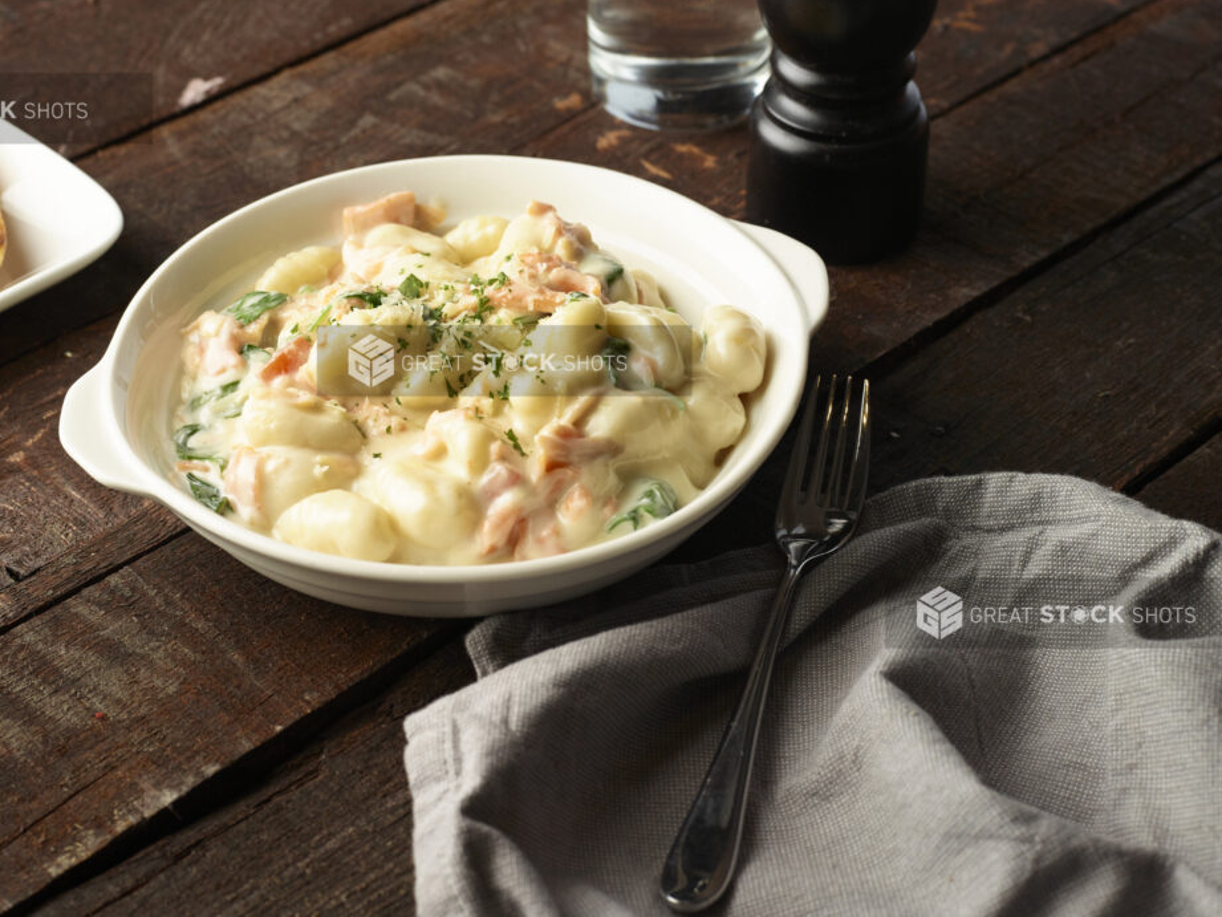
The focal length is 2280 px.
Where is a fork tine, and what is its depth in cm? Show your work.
Location: (859, 454)
Edges: (855, 511), (867, 381)
Size in the image = √((867 - 855)² + (511 - 381)²) = 131 px
True size ≈ 3.9 cm
Distance = focal length × true size / size in the image = 2280 × 3.9 / 131 = 67.9 cm
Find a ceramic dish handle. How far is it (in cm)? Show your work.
Location: (96, 433)
Edges: (78, 378), (121, 490)
Size in the image = √((121 - 78)² + (490 - 378)²) = 120 px
True size ≈ 3.4 cm
Distance = focal length × true size / size in the image = 2280 × 3.4 / 120 = 64.6 cm
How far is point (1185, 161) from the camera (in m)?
0.83
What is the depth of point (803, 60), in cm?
74.9
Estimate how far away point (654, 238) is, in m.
0.74
